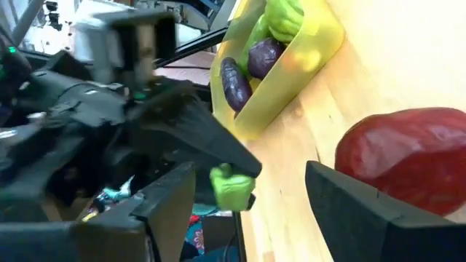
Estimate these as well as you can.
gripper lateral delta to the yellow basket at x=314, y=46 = Right: 0.08 metres.
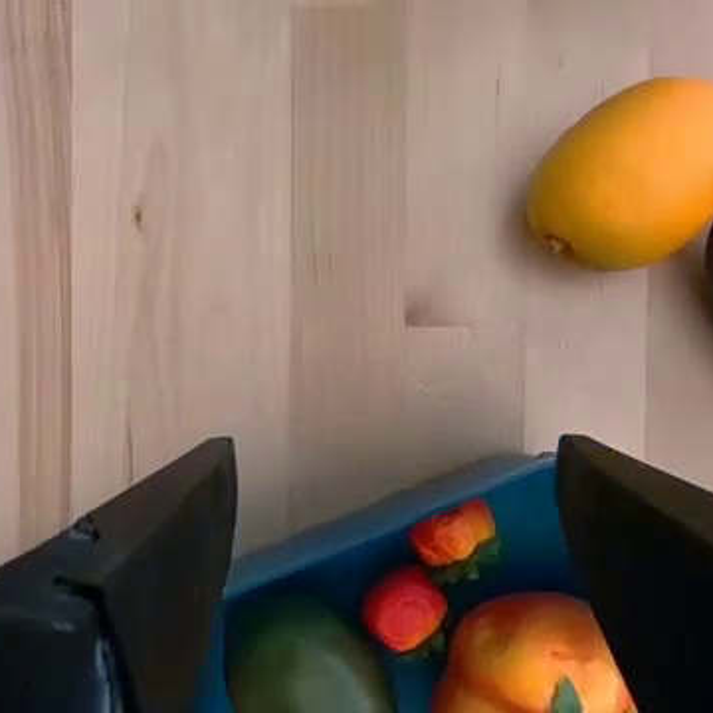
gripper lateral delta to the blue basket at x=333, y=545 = Left: 0.01 metres.
